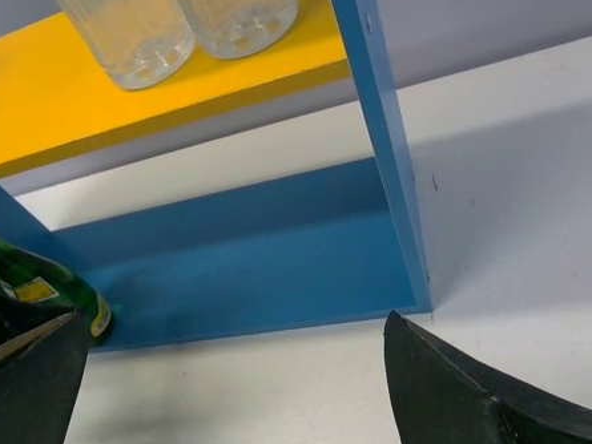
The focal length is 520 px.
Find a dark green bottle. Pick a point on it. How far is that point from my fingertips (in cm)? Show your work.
Where the fingertips would meet: at (232, 328), depth ~ 14.9 cm
Dark green bottle: at (37, 279), depth ~ 50.0 cm
Forward = object depth - fingertip depth = 50.0 - 14.9 = 35.1 cm
Right of the fingertips ~ -20.0 cm
Down from the fingertips ~ -0.3 cm
Straight-line distance = sqrt(forward**2 + right**2 + down**2) = sqrt(35.1**2 + (-20.0)**2 + (-0.3)**2) = 40.4 cm
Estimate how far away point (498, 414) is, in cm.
7.9
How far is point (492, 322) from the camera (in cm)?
43.8
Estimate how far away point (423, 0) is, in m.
0.57
